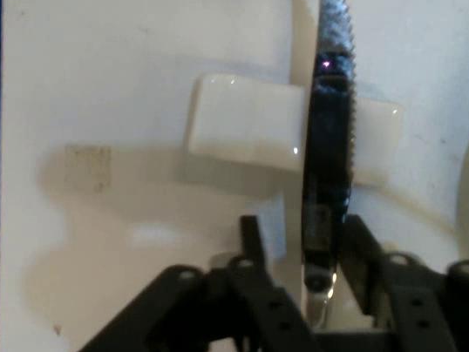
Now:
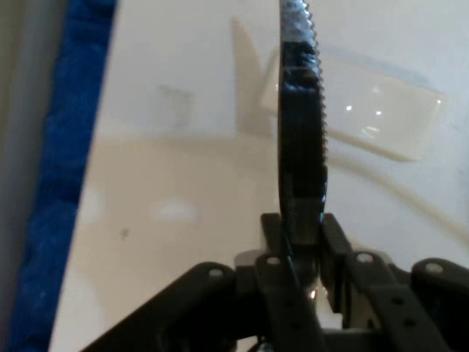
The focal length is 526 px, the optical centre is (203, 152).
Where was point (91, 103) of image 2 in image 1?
hidden
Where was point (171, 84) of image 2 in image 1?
[80, 142]
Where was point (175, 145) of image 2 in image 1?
[99, 213]
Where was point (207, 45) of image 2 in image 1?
[114, 89]
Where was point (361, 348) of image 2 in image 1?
on the gripper
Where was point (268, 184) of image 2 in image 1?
[217, 239]
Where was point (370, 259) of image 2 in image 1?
on the gripper
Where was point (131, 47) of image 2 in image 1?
[23, 105]
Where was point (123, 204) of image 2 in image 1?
[48, 294]
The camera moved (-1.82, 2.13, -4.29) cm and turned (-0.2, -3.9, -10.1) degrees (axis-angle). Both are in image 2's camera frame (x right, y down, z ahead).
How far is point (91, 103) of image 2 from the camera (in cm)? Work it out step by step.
In image 1: hidden, so can't triangulate
Depth ≈ 49.0 cm
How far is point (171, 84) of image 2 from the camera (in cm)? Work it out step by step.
In image 1: (80, 142)
Lens distortion: small
Corrected for the turn = (80, 142) rotated by (0.2, 3.9, 10.1) degrees = (121, 122)
Shift in x = 121 - 171 = -50 px
Pixels from centre = 121 - 203 = -82 px
Depth = (focal length · move right - pixels from centre · move ahead) / shift = (526 · (-1.82) - (-82) · (-4.29)) / (-50) = (-957.32 - 351.78) / (-50) = -1309.1 / (-50) = 26.2 cm
